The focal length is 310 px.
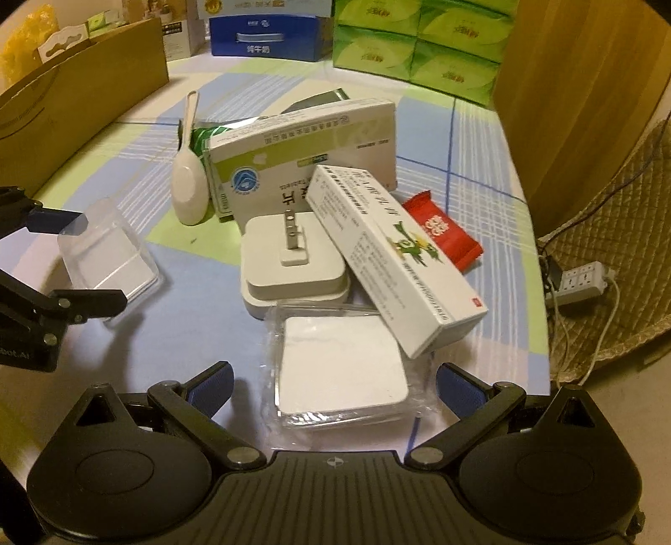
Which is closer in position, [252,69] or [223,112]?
[223,112]

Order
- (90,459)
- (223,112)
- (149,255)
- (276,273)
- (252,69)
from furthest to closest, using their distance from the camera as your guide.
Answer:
(252,69) → (223,112) → (149,255) → (276,273) → (90,459)

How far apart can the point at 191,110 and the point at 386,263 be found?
0.237 metres

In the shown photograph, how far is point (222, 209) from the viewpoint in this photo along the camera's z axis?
21.5cm

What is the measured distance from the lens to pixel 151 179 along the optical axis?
24.9 centimetres

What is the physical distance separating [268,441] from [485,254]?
7.99 inches

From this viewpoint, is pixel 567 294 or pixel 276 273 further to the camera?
pixel 567 294

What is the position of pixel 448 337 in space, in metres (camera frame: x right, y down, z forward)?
(0.051, 0.021, 0.132)

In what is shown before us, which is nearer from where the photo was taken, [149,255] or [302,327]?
[302,327]

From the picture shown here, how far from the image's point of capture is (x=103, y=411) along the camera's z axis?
6.4cm

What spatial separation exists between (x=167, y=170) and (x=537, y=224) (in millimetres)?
916

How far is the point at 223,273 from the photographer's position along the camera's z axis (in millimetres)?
198

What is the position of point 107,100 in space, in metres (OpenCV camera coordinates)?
(-0.311, -0.262, 0.285)

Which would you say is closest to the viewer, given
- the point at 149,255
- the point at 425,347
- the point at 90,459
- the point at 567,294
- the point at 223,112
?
the point at 90,459

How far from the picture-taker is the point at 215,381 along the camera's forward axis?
111 mm

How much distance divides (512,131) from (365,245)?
2.282ft

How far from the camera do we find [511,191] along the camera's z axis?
27.7cm

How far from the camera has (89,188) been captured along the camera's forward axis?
0.241 metres

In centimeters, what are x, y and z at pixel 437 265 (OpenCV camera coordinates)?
(4.9, -1.2, 14.2)

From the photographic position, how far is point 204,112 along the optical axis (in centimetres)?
32.0

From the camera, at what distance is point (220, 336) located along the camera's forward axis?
17.5cm

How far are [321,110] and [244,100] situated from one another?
23.4cm

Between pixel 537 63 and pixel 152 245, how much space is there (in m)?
0.751
